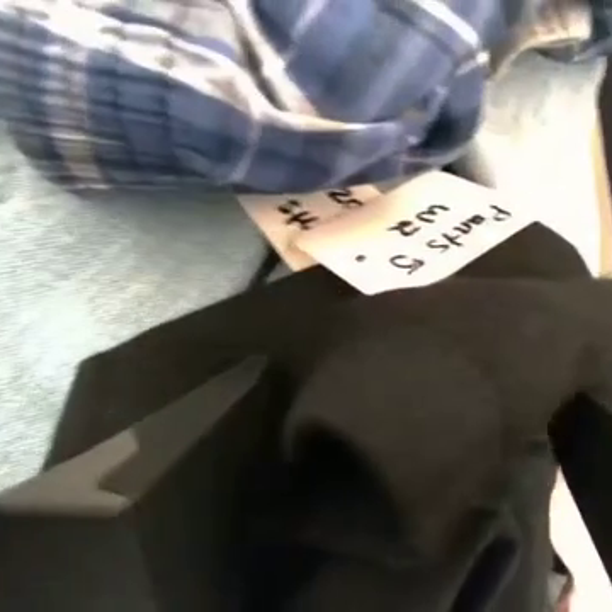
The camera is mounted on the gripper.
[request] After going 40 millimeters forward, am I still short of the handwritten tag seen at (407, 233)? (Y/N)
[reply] N
